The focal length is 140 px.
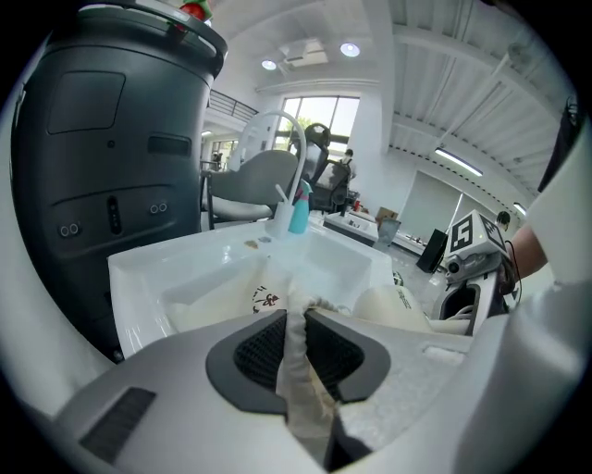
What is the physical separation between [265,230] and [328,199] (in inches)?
59.44

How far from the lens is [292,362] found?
3.38 inches

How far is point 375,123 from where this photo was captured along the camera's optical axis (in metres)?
3.250

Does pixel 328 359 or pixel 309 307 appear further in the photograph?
pixel 309 307

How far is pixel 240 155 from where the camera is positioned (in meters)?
0.269

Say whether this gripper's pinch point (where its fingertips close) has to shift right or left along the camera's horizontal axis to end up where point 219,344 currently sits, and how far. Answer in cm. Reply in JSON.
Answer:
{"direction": "left", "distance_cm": 4.4}

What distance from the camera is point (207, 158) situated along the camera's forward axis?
4796 mm

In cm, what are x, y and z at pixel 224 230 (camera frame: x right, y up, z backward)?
(-18.9, 1.9, -36.0)

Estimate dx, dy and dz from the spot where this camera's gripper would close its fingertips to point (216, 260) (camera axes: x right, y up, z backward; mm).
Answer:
(-177, 3, -175)

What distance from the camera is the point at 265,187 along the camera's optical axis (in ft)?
2.068

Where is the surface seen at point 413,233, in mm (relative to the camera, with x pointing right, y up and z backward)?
(3843, 136, -3670)

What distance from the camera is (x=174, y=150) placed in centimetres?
26.4

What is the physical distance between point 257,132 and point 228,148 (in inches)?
61.41

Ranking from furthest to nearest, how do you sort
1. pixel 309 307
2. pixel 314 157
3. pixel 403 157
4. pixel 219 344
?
pixel 403 157 → pixel 314 157 → pixel 309 307 → pixel 219 344

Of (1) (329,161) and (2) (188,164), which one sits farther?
(1) (329,161)

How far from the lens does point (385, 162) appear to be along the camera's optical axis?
3.493 metres

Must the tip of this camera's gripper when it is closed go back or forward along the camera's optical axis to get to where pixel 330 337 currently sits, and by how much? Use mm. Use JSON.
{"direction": "back", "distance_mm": 38}

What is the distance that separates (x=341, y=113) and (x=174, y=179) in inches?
242.02

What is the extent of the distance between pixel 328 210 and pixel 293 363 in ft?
6.232

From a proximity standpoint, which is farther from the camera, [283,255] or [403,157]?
[403,157]

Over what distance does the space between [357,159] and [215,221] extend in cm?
473.4

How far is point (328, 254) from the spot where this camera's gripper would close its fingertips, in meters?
0.442

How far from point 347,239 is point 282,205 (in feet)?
1.154

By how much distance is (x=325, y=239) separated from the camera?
59.0 cm

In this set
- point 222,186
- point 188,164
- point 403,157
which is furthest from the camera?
point 403,157

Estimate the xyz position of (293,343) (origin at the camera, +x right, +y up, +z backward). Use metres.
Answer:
(0.000, -0.080, -0.092)

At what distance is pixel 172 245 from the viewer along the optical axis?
244 millimetres
